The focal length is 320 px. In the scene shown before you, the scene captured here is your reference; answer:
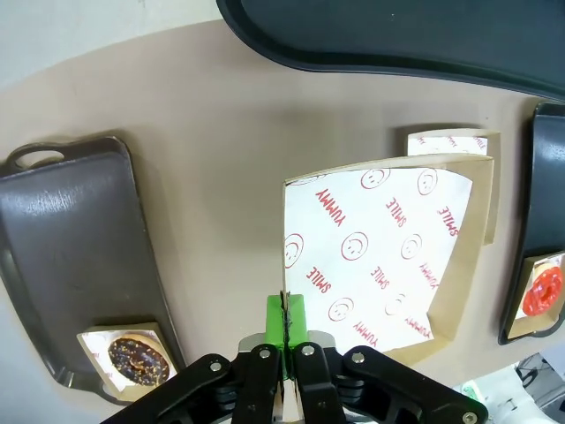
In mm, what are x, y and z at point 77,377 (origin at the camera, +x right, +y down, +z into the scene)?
(-361, 284, 428)

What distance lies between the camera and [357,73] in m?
0.306

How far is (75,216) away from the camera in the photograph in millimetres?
339

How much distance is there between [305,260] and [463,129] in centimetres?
28.0

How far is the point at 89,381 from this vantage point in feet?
1.396

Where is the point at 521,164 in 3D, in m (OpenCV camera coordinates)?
(0.322, -0.069, 0.342)

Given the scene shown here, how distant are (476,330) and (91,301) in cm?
58.4

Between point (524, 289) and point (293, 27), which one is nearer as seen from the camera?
point (293, 27)

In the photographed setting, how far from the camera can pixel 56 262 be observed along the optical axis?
35.7 centimetres

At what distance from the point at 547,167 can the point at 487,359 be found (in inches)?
13.80

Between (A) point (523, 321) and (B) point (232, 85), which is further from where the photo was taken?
(A) point (523, 321)

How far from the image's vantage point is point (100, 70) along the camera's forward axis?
28.9 centimetres

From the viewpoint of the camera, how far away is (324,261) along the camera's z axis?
0.522 feet

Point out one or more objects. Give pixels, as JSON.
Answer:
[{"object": "box", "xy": [468, 283]}]

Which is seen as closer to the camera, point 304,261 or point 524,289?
point 304,261

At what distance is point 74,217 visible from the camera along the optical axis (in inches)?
13.36

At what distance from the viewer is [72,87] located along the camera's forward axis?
29.1cm

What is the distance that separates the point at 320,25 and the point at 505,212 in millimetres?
336
